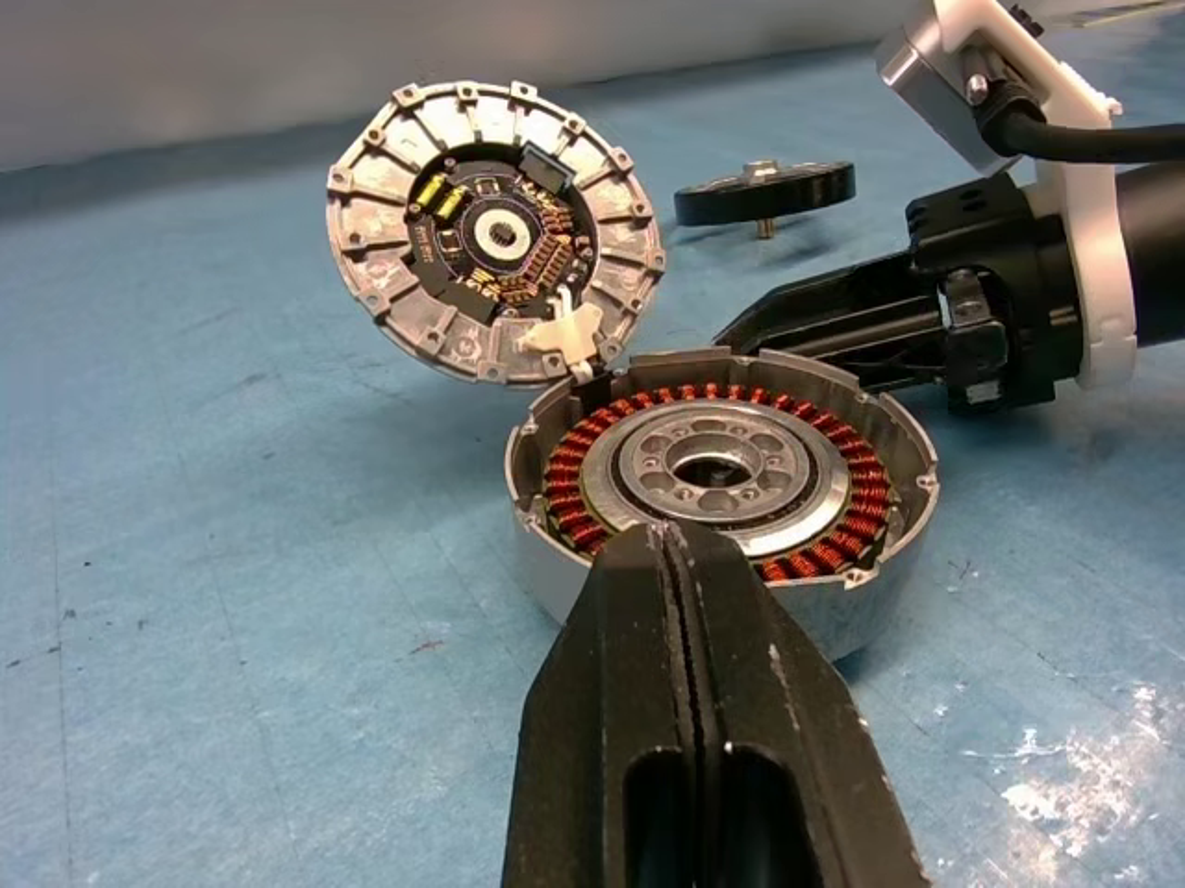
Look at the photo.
What's the distance to the lid at [495, 230] from the camera position?
a) 0.077 metres
b) 0.201 metres
c) 0.325 metres
d) 0.124 metres
b

Verify: width of the lid at [495, 230] > 0.054 metres?
a) Yes
b) No
a

